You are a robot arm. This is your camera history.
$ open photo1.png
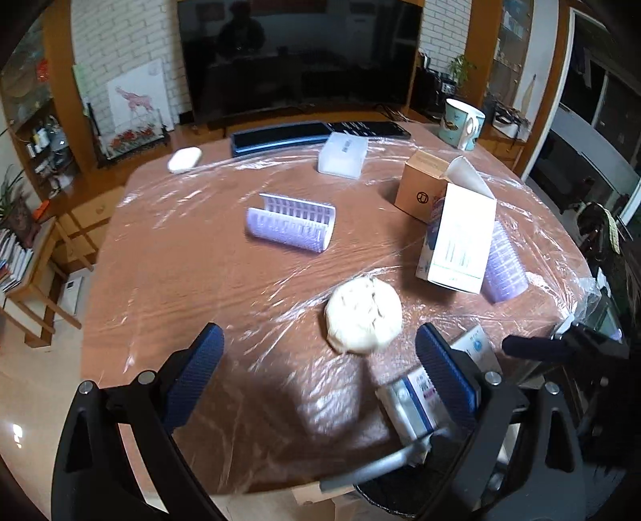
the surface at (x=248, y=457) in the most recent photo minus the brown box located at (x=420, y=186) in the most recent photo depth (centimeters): -11
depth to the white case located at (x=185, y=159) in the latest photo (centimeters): 30
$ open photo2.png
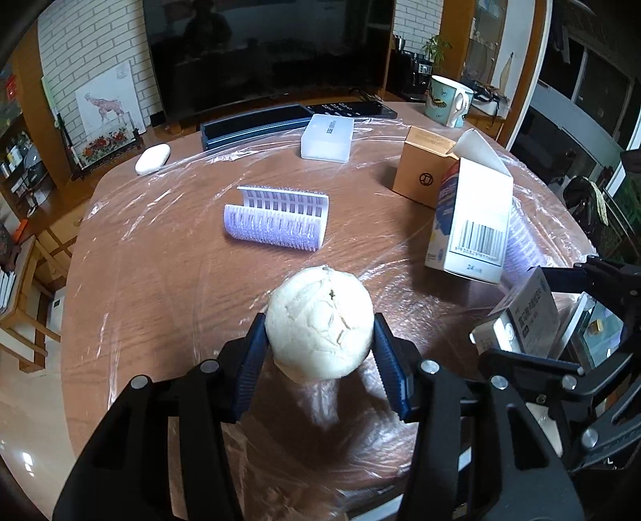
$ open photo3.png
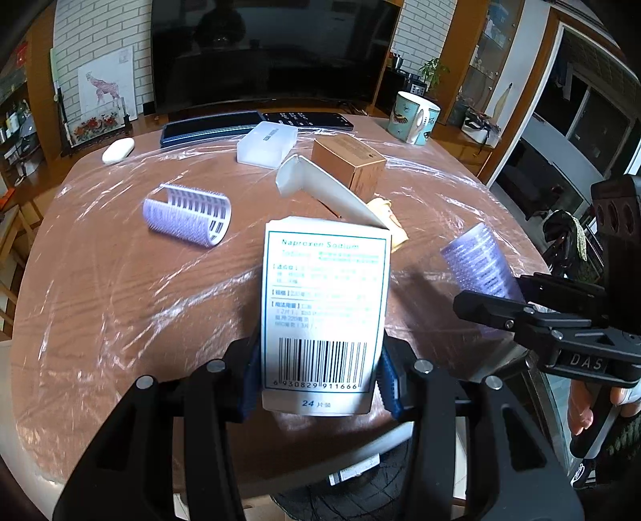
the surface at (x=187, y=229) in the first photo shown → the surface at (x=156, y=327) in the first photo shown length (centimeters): 11
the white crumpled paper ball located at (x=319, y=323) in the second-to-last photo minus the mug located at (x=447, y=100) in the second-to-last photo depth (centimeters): -21
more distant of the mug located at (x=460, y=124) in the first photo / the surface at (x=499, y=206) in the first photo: mug located at (x=460, y=124) in the first photo
